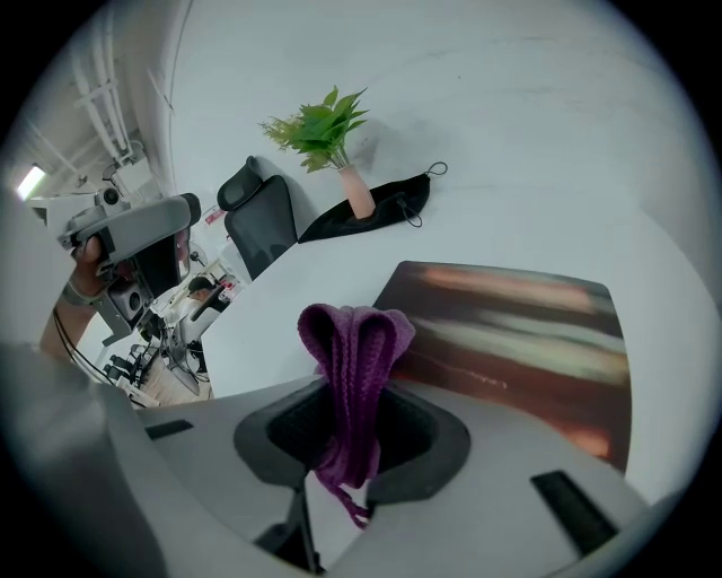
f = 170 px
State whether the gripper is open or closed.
The gripper is closed on a purple cloth.
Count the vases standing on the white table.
There is one vase on the table.
Let me know the depth of the cloth near x=352, y=373. [centimeters]
8.2
is the surface at x=369, y=304 closer than 40 cm to the camera
Yes or no?
yes
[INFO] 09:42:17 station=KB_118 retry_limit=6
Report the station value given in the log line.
The station value is KB_118.
At what distance from the camera does the surface at x=227, y=350 appear, in centimeters?
23.8
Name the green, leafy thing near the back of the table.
A plant in a vase.
